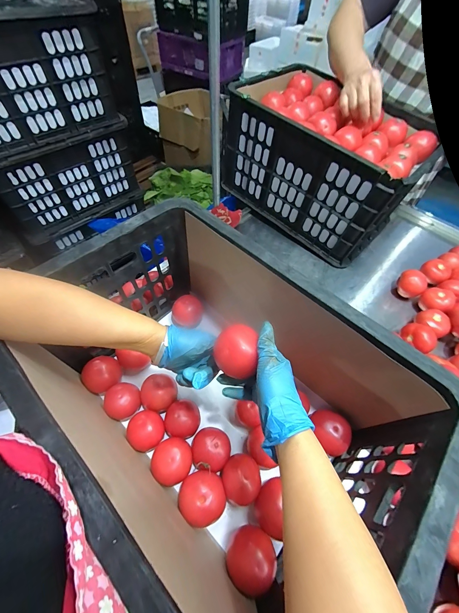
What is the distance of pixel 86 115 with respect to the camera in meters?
0.804

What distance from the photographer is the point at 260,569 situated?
12.49 inches

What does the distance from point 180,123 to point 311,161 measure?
53.41 inches

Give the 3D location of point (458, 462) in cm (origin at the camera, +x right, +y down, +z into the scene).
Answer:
(21.0, 14.2, 22.8)

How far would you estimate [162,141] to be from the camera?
5.638 ft

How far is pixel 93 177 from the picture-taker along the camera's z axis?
0.918 metres

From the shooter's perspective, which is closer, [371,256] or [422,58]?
[422,58]

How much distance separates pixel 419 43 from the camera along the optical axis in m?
0.610

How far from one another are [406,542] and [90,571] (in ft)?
0.789

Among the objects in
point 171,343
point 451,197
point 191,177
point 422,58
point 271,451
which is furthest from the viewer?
point 451,197

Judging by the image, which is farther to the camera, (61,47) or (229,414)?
(61,47)

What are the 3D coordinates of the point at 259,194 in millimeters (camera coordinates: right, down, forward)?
(91, -338, 755)

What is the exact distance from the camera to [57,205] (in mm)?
893

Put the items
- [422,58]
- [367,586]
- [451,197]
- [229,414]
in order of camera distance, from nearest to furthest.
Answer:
1. [367,586]
2. [229,414]
3. [422,58]
4. [451,197]

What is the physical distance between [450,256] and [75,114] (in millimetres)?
1181

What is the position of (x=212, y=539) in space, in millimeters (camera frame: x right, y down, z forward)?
(-25, 348, 372)

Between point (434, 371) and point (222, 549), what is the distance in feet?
1.243

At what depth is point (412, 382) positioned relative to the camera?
11.51 inches

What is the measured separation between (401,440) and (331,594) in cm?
22.2

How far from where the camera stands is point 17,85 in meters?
0.653

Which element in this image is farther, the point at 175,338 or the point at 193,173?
the point at 193,173

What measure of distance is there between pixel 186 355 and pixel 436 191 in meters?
2.663

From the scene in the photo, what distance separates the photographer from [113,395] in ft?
1.440
